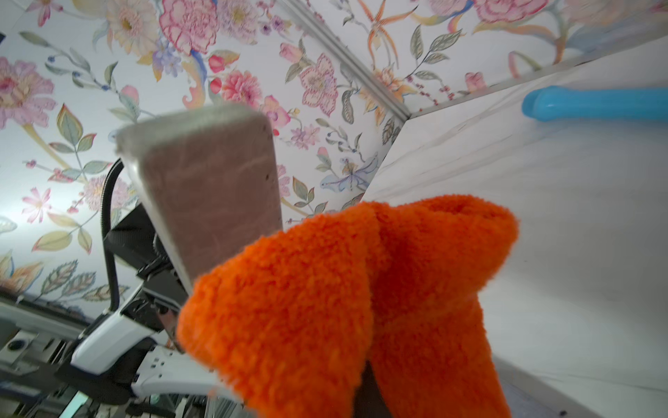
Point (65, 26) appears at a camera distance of 0.564 metres.
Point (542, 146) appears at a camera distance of 0.365 metres.
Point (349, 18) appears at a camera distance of 0.657 metres.
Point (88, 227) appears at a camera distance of 0.623 metres.
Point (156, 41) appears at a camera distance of 0.625 metres.
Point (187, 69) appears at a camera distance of 0.654 metres.
